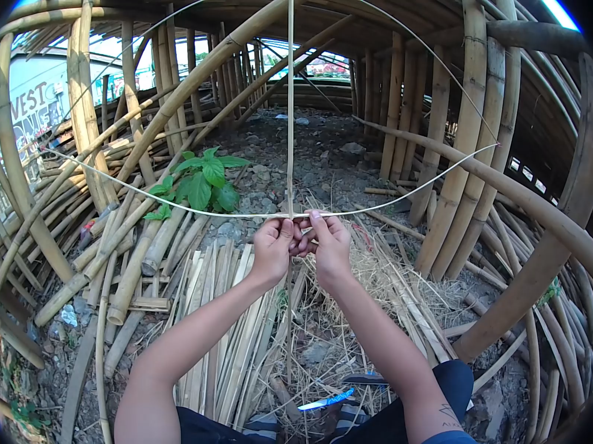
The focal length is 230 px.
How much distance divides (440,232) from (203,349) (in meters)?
0.876

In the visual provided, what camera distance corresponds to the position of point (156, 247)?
0.815 m

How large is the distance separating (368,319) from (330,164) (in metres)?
1.665

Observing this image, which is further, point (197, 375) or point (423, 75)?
point (423, 75)

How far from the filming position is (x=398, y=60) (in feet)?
3.716

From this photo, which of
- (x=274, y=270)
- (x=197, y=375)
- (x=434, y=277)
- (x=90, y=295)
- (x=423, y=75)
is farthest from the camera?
(x=423, y=75)

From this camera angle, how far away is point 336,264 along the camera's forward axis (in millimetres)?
323

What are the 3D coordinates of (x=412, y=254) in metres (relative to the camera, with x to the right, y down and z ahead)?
(0.589, 0.162, 1.048)

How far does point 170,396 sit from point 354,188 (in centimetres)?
153.7

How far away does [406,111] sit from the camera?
1.321 meters

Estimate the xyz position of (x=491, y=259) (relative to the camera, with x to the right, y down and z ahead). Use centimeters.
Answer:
(118.0, 21.5, 98.5)

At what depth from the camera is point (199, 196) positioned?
3.546ft

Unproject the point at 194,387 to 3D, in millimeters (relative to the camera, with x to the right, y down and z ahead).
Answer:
(-305, 502, 505)

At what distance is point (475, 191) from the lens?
0.643 meters

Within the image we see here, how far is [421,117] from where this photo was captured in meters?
1.338

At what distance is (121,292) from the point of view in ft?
2.069

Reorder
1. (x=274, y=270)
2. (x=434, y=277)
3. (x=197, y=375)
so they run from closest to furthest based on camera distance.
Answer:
(x=274, y=270), (x=197, y=375), (x=434, y=277)

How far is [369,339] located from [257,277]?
0.661 feet

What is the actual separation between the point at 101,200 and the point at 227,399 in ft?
4.138

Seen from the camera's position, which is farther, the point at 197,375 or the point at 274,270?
the point at 197,375

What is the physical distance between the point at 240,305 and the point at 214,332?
2.27 inches

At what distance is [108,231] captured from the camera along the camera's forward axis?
31.76 inches

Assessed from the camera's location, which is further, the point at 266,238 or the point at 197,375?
the point at 197,375
